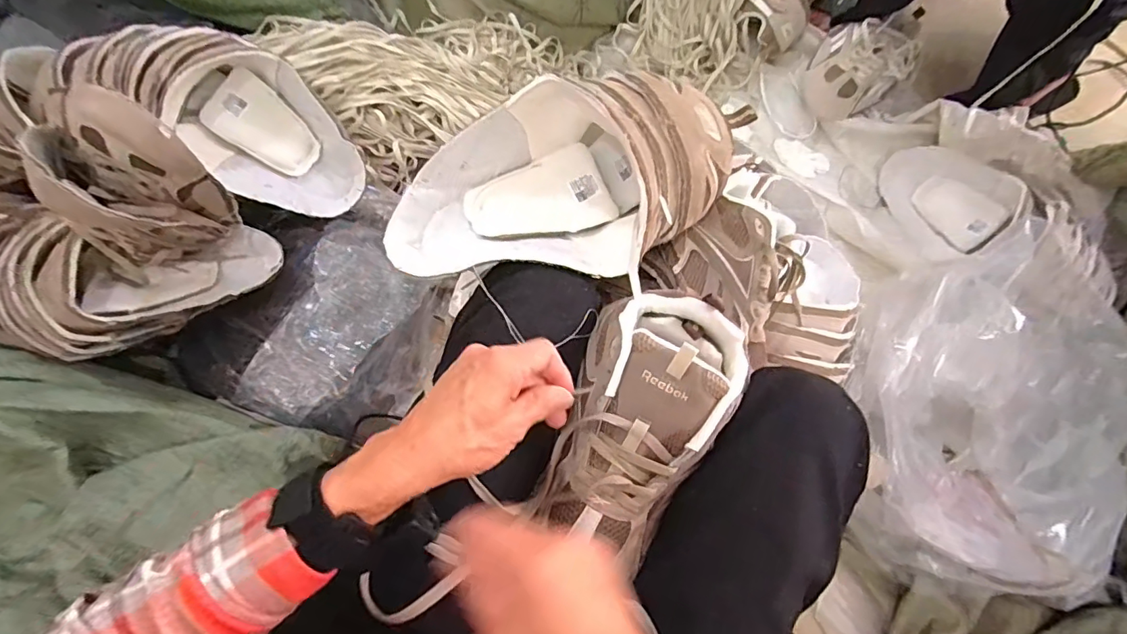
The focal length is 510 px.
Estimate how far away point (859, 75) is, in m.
0.856
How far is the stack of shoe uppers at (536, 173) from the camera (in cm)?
43.0
